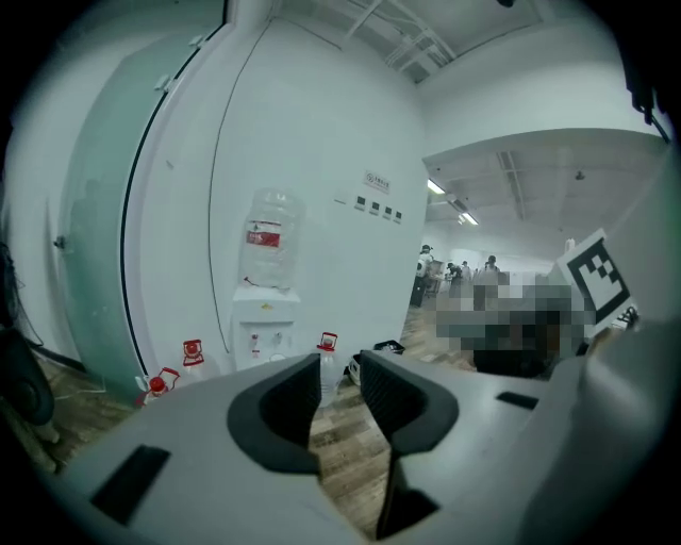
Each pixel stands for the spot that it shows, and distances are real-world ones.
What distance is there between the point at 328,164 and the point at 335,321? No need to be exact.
About 1.09 meters.
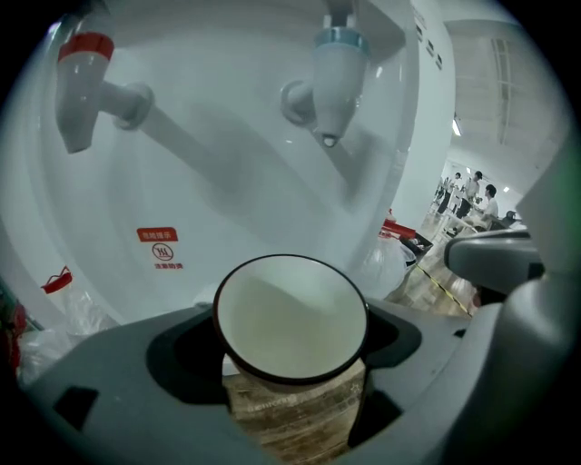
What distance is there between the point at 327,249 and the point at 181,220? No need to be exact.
About 0.12 meters.
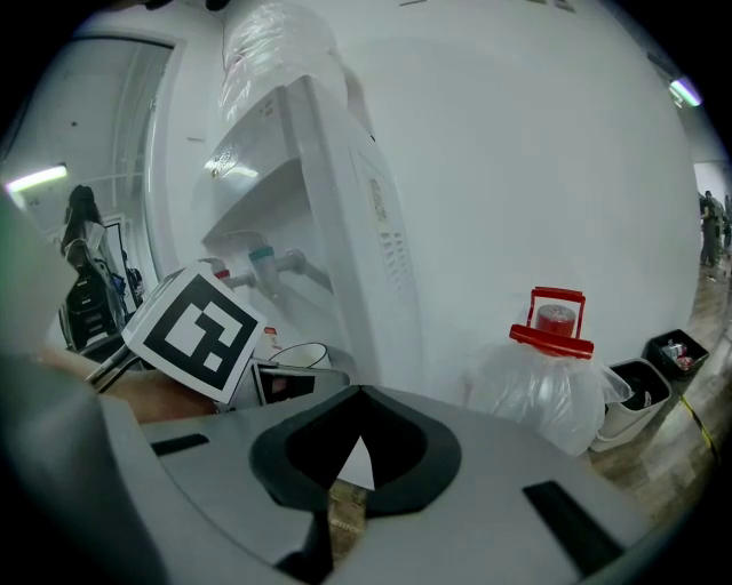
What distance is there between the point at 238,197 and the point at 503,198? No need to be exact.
About 0.45 meters.
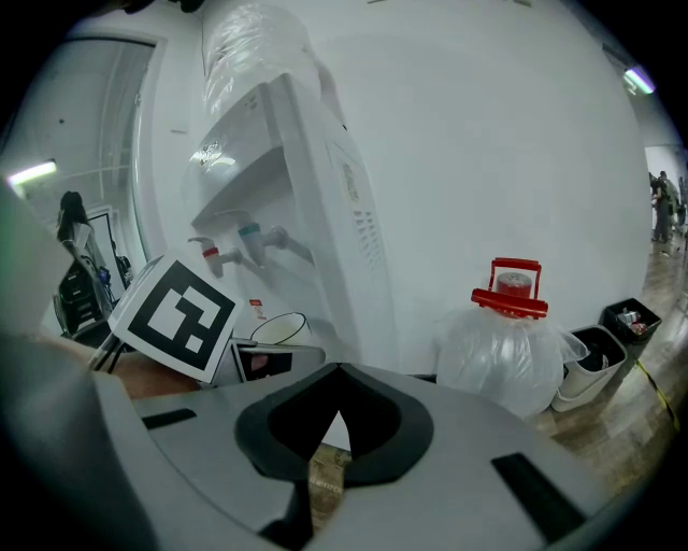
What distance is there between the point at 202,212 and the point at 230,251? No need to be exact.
About 0.08 meters.
